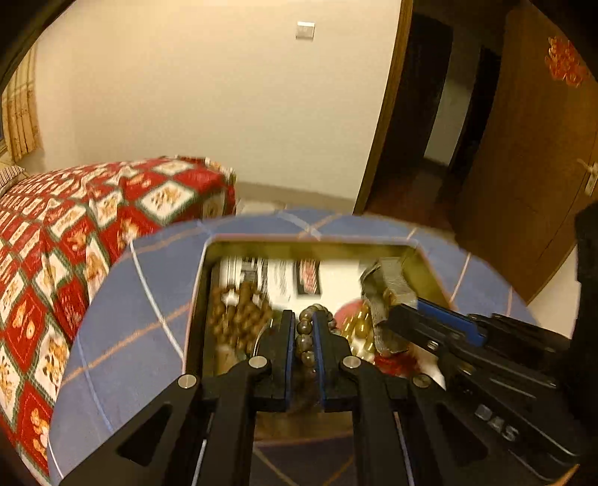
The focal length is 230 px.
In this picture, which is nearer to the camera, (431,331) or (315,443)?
(431,331)

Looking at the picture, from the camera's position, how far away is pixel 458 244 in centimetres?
136.9

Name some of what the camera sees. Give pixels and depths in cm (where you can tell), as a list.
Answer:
- red patchwork quilt (75, 224)
- blue checked cloth (150, 299): 17.0 cm
- silver mesh watch band (392, 280)
- open metal tin (299, 245): 19.4 cm
- brown door (523, 150)
- dark doorway (422, 112): 203.8 cm

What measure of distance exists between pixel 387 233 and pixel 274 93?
1.066 m

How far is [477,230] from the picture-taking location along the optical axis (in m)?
1.143

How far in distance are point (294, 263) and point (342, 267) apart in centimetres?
4.7

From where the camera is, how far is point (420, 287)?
0.202m

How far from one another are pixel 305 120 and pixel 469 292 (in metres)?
1.123

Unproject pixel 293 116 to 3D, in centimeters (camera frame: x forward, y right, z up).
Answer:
(102.4, -3.8, 72.8)

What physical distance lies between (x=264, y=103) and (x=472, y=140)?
107.50 inches

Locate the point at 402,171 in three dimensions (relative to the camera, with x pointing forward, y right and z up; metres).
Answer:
(2.201, 1.099, 0.935)

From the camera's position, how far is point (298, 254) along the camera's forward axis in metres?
0.204

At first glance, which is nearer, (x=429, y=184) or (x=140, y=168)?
(x=140, y=168)

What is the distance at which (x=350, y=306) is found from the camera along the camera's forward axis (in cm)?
19.3

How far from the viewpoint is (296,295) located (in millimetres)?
200

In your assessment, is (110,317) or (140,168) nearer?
(110,317)

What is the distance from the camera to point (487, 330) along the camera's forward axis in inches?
3.95

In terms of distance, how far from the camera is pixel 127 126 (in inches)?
39.81
